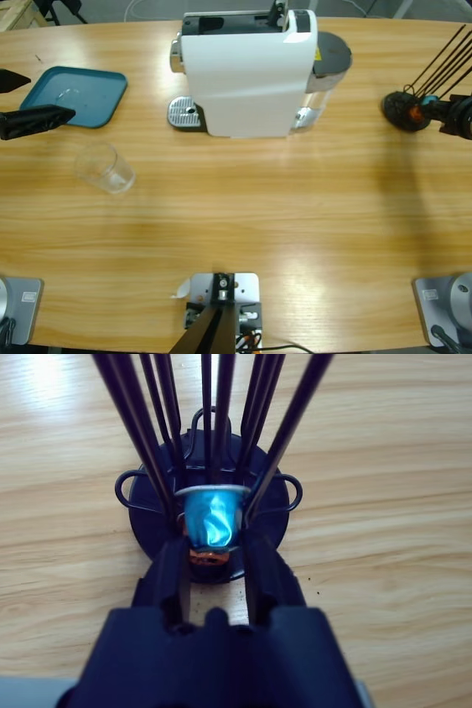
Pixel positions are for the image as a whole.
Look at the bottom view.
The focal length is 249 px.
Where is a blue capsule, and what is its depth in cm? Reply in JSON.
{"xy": [211, 517], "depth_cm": 10.2}
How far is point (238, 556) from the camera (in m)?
0.164
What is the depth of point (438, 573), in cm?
17.7
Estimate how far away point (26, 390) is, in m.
0.190
